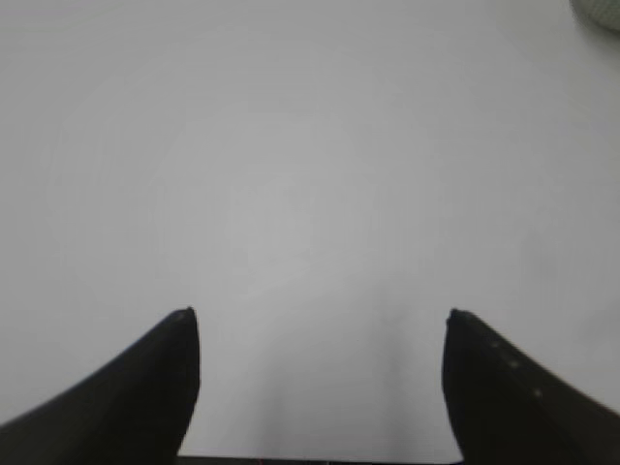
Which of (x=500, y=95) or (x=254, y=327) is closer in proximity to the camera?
(x=254, y=327)

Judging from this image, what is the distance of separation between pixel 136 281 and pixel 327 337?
0.420 feet

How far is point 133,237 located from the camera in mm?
315

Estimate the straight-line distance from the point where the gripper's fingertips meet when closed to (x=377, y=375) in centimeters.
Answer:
19.1

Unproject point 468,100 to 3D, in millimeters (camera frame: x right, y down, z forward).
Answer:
(117, -86, 354)

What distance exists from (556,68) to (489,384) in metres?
0.344

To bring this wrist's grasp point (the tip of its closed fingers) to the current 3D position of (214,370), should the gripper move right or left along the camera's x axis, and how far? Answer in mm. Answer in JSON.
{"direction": "left", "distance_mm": 61}

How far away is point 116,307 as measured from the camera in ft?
0.991

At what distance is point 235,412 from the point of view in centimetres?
28.7

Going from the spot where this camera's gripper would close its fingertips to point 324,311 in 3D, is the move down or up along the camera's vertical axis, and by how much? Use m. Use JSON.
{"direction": "down", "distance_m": 0.030}

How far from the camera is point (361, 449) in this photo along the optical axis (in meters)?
0.282

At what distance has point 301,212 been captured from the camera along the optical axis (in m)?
0.326

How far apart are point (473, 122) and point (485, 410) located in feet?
0.950

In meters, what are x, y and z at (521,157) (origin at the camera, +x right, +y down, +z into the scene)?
(0.151, -0.042, 0.342)

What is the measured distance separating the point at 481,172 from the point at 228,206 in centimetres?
17.9

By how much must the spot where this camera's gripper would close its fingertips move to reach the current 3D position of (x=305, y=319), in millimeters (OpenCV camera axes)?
(-5, 34, 185)

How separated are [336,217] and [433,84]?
0.418 feet

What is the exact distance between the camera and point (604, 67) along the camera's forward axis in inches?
14.33

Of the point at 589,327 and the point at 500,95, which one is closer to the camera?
the point at 589,327

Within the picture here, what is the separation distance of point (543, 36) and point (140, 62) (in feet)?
1.007

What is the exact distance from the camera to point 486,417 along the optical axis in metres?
0.094

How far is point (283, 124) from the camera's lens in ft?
1.129

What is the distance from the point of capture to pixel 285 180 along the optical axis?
0.332m

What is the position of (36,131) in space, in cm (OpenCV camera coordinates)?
(-19.0, -5.9, 33.5)
